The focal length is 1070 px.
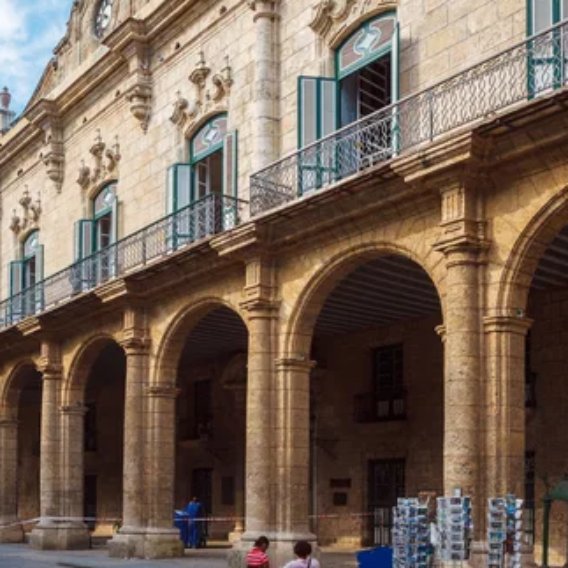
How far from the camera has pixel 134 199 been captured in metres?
24.2

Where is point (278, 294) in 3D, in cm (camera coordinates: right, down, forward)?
(-9, 17, 1788)

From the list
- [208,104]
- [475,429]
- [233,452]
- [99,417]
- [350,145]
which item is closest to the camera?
[475,429]

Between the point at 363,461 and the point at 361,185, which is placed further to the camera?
the point at 363,461

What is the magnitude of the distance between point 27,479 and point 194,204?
20.9m

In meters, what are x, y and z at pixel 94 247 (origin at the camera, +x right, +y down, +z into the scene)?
(-4.60, -0.89, 25.70)

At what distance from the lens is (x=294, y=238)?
1719 centimetres

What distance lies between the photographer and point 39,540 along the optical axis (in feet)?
82.7

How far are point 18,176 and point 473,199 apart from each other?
20.3 meters

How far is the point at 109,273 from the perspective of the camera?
24081mm

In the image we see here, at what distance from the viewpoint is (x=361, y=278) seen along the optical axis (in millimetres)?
18846

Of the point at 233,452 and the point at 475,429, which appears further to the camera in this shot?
the point at 233,452

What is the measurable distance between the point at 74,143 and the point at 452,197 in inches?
621

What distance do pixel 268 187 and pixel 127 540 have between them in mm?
8138

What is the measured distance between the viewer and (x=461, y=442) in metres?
13.5

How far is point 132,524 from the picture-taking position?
850 inches

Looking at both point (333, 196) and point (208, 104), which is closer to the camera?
point (333, 196)

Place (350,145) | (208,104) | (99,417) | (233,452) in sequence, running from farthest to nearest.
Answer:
(99,417), (233,452), (208,104), (350,145)

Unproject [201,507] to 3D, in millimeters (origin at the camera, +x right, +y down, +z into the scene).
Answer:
(-2222, 5971, 28849)

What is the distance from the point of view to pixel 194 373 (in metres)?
29.0

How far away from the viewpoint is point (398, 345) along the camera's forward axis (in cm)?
2248

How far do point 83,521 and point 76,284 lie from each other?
18.4 ft

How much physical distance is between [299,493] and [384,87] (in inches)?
267
